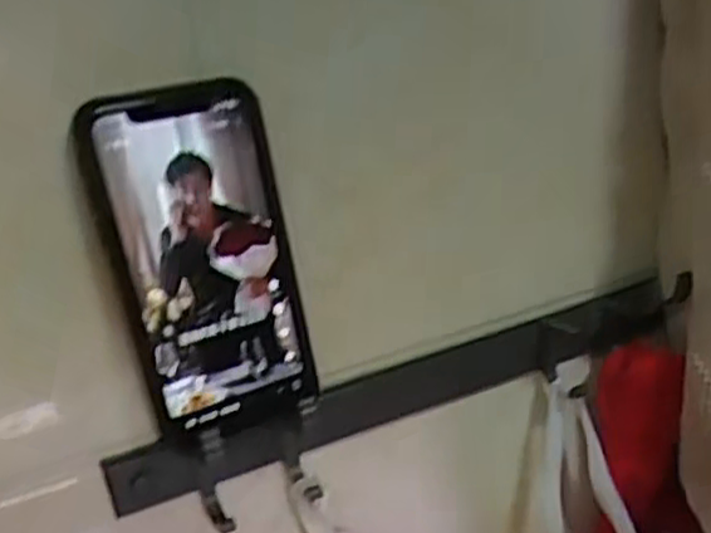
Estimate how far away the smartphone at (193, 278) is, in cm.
36.2
